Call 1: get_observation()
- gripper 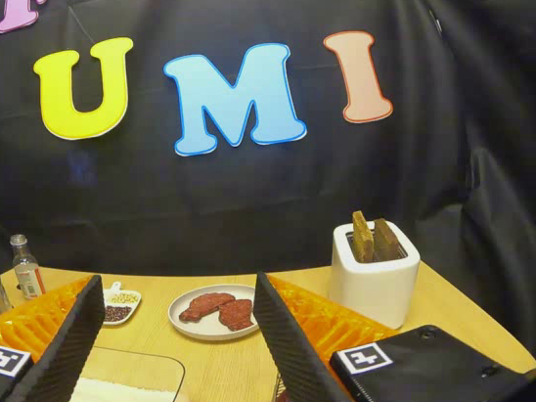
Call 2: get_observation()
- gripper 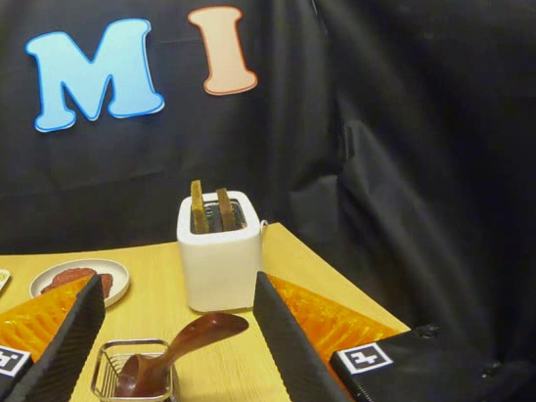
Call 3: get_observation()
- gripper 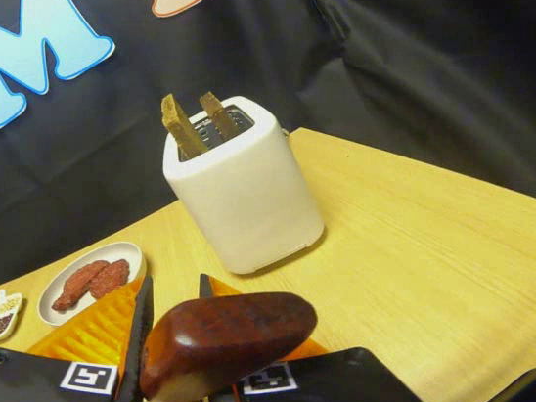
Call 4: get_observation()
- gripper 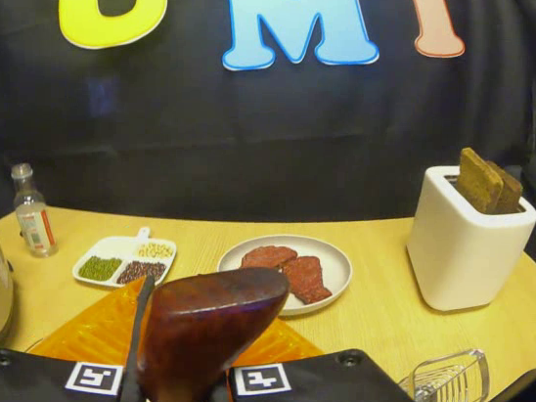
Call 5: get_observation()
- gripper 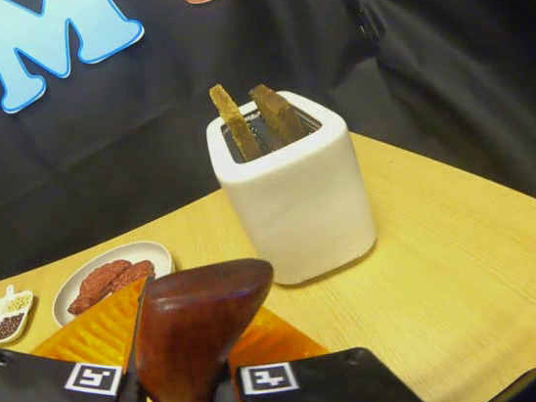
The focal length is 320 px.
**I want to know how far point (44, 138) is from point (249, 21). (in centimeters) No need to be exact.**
57

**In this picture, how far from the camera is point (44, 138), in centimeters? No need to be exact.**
52

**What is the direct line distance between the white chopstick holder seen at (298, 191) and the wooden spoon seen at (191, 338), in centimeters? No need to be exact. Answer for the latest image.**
20

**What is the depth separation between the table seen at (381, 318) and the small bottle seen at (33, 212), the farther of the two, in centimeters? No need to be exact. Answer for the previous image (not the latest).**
7

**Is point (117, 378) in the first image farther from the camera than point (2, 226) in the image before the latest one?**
No.

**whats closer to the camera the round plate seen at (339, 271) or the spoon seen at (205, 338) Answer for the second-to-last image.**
spoon

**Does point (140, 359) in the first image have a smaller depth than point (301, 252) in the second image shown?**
Yes.

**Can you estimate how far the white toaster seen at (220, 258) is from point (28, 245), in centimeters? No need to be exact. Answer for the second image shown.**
65

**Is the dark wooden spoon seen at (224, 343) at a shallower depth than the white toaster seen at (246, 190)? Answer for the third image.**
Yes.

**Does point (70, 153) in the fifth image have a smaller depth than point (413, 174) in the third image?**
No.

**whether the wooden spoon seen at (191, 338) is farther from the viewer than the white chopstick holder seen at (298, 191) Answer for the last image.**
No.

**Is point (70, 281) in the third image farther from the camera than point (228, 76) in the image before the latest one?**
No.

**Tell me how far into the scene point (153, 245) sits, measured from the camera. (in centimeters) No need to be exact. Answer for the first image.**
85

